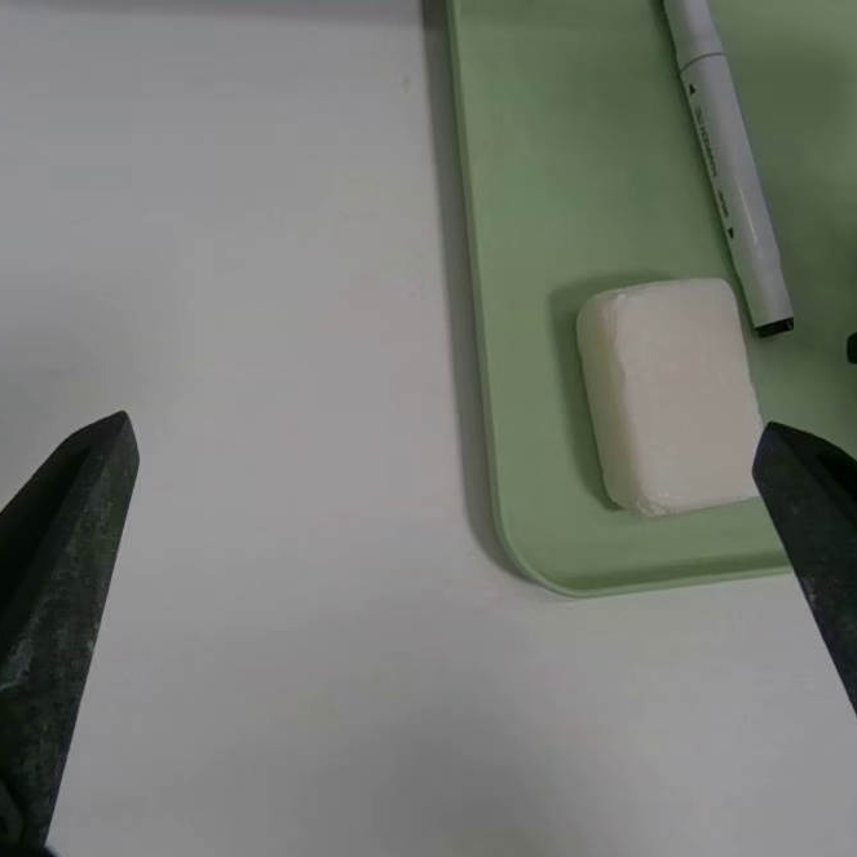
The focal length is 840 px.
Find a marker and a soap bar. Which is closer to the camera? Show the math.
Marker: at (705, 73), depth ≈ 33.8 cm
Soap bar: at (658, 331), depth ≈ 30.6 cm
Compare the depths: 30.6 < 33.8
Answer: soap bar
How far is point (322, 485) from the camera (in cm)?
29.8
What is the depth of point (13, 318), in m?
0.275
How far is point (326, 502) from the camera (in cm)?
29.8
